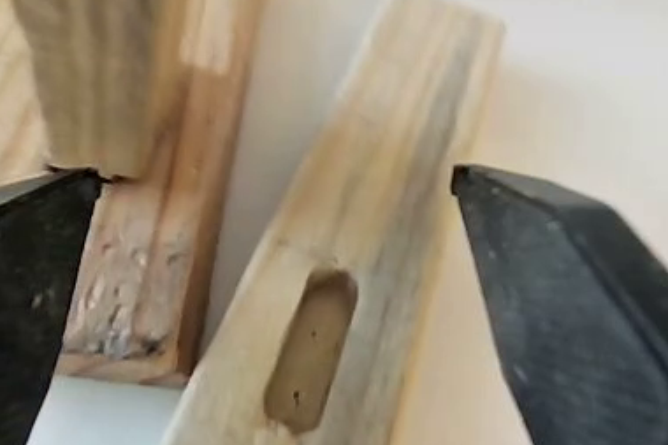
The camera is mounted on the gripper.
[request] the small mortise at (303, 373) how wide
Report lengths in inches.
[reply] Roughly 0.4 in
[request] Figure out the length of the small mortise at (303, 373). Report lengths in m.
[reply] Roughly 0.029 m
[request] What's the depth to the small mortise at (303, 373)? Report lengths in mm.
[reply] Roughly 96 mm
